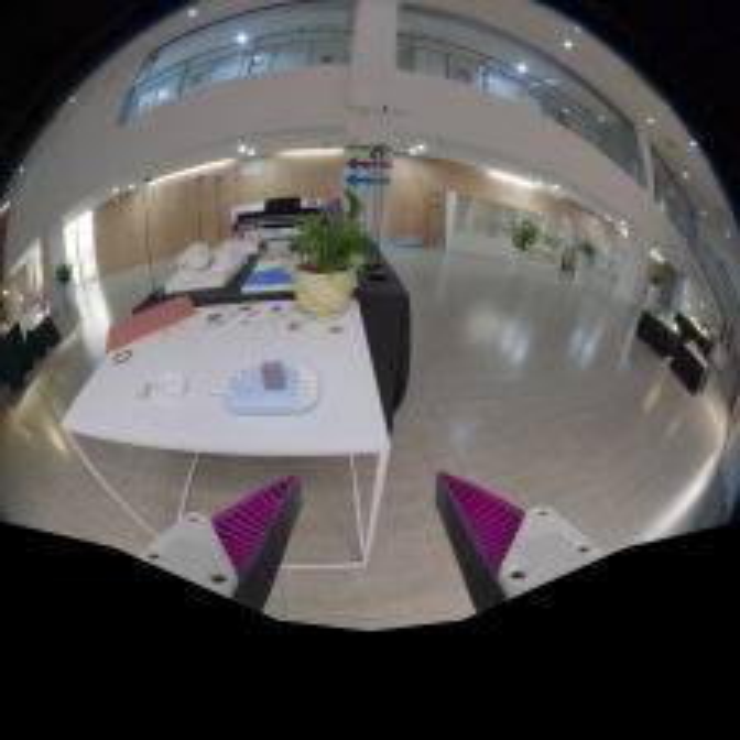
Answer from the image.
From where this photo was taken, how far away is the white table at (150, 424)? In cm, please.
43.3 cm.
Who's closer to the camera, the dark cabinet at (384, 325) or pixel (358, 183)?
The dark cabinet at (384, 325).
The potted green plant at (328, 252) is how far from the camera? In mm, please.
693 mm.
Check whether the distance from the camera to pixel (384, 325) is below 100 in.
Yes.
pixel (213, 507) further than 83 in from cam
No.
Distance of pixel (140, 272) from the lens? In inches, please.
178.1 in.
